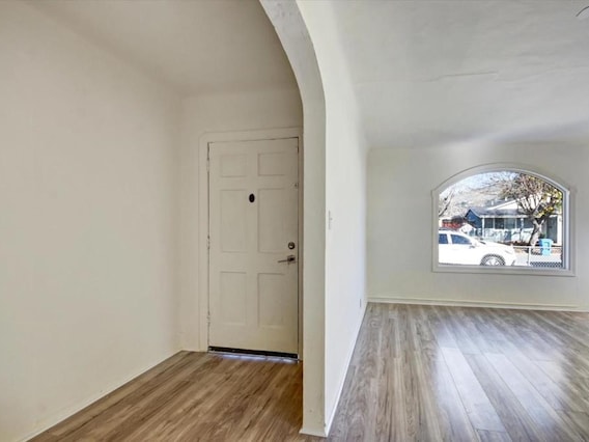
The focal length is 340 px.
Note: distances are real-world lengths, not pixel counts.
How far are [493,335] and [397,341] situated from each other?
1.17 metres

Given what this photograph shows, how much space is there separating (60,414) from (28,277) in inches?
37.0

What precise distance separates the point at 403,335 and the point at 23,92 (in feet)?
13.0

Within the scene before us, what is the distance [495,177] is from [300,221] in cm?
373

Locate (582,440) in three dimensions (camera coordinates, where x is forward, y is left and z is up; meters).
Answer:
(1.92, -1.70, -1.29)

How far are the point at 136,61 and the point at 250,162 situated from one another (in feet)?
4.03

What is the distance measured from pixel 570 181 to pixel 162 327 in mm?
5784

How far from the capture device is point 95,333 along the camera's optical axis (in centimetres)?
251

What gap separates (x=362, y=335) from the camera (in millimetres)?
3840

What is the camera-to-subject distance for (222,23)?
7.03ft

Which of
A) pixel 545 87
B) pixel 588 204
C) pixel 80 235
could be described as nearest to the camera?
pixel 80 235

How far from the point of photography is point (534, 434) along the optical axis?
2.00 meters

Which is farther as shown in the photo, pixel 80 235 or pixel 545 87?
pixel 545 87

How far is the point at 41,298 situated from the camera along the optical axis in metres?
2.15

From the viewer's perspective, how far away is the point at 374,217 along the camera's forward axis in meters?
5.50

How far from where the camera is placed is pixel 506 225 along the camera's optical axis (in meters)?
5.11

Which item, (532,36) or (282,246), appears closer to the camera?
(532,36)

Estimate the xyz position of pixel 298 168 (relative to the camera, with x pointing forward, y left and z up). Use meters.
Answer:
(3.16, -0.04, 0.49)

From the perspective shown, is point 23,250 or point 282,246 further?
point 282,246

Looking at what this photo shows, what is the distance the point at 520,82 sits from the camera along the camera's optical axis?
2.84m

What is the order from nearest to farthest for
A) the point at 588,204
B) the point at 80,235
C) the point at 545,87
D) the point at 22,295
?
the point at 22,295 < the point at 80,235 < the point at 545,87 < the point at 588,204

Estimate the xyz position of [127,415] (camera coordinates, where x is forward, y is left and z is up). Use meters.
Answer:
(2.28, 1.11, -1.29)

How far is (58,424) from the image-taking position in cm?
220
